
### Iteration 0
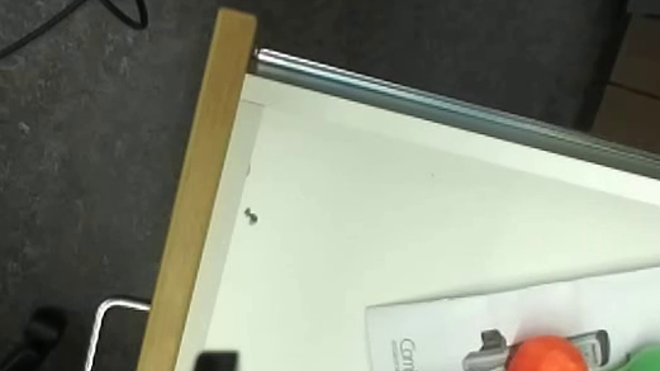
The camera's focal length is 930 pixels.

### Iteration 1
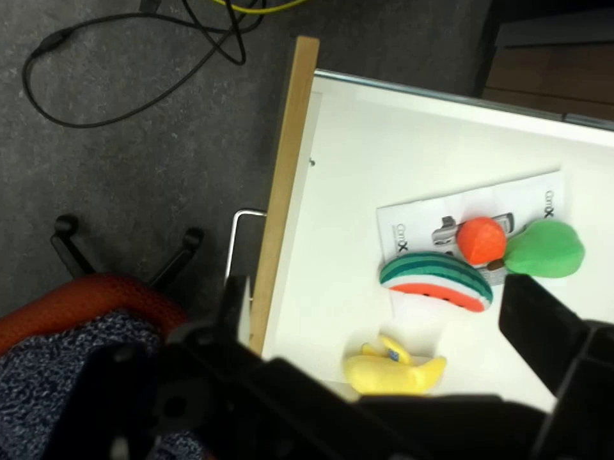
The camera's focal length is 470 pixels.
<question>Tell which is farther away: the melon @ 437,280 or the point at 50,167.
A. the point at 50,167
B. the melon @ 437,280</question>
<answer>A</answer>
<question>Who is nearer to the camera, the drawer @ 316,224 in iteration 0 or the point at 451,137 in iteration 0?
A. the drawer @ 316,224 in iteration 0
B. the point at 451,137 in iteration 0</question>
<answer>B</answer>
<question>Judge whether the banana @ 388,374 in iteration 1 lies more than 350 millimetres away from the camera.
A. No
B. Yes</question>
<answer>B</answer>
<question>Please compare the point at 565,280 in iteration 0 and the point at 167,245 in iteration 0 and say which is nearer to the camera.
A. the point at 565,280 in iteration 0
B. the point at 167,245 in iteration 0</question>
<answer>B</answer>
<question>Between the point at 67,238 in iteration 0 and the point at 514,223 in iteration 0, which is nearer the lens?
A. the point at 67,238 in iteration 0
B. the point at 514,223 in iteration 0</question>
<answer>B</answer>
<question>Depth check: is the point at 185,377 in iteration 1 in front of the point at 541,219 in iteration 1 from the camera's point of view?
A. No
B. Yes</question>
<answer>B</answer>
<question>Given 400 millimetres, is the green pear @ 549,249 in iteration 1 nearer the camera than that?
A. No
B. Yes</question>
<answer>A</answer>
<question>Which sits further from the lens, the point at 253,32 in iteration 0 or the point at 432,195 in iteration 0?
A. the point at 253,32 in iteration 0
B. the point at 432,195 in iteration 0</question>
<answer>B</answer>
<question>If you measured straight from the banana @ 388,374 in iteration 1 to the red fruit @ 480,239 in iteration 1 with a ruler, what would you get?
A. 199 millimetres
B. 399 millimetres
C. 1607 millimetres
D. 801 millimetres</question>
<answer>A</answer>
